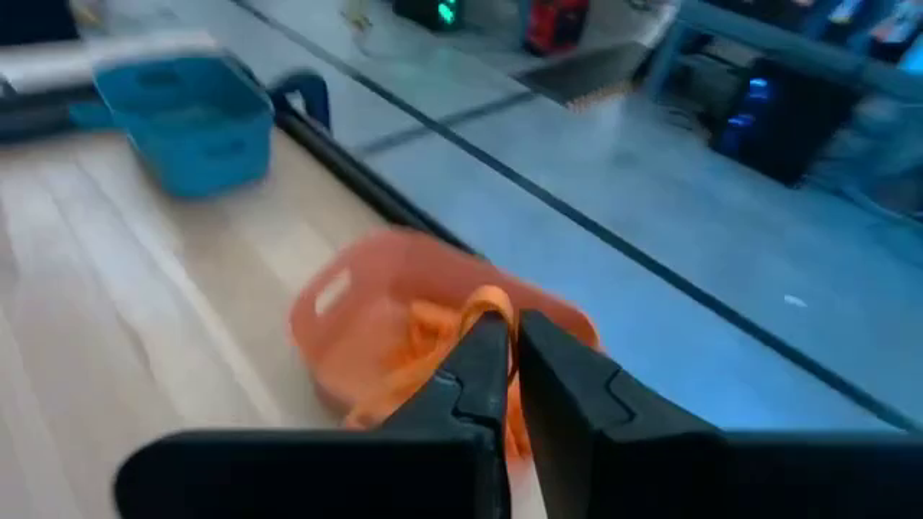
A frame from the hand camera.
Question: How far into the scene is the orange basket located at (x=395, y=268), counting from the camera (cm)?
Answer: I'd estimate 29.8 centimeters.

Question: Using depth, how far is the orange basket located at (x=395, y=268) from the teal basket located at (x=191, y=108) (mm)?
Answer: roughly 321 millimeters

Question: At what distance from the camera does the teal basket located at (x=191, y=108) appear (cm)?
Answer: Estimated at 46.3 centimeters.

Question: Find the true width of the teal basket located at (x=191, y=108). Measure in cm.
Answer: About 16.5 centimeters across.

